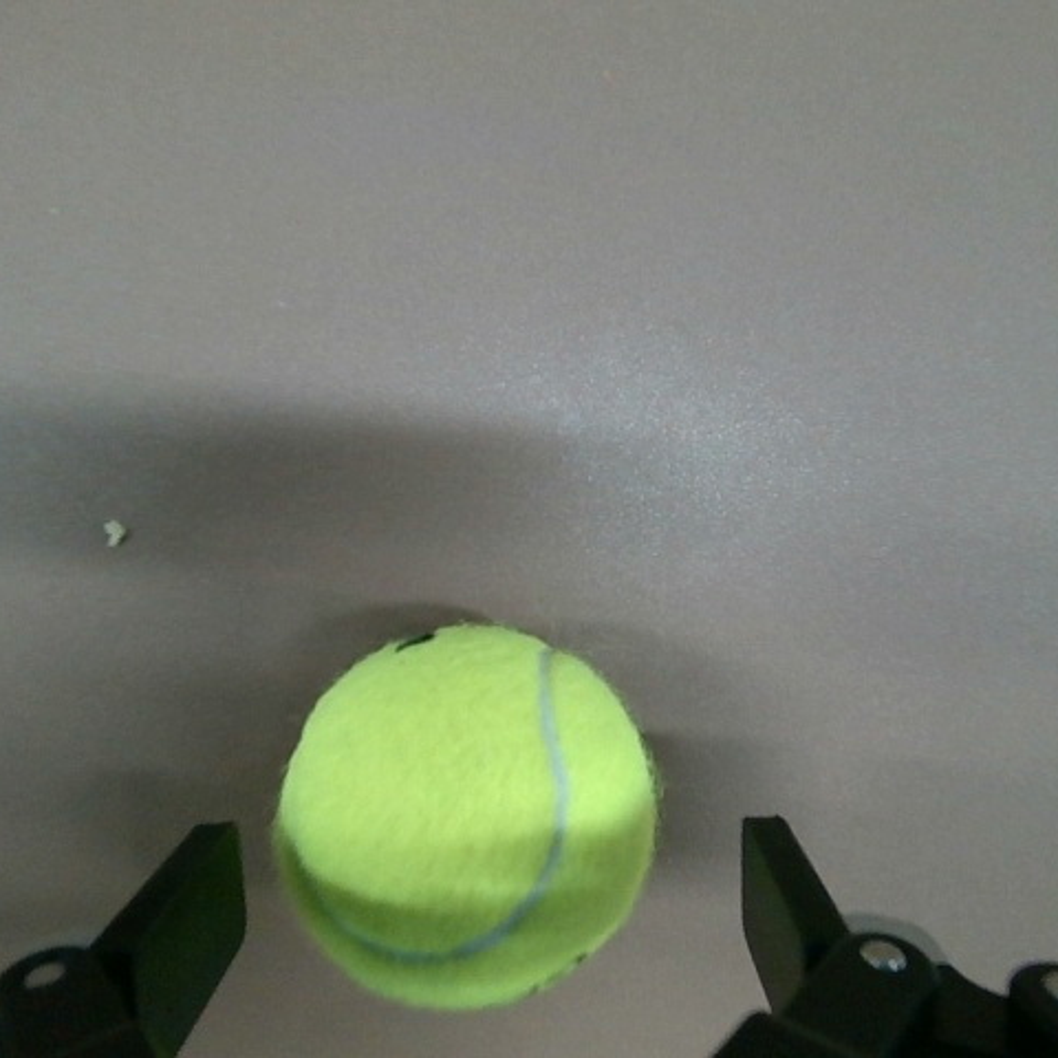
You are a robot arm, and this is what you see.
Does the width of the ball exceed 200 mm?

no

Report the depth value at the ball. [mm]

about 130 mm

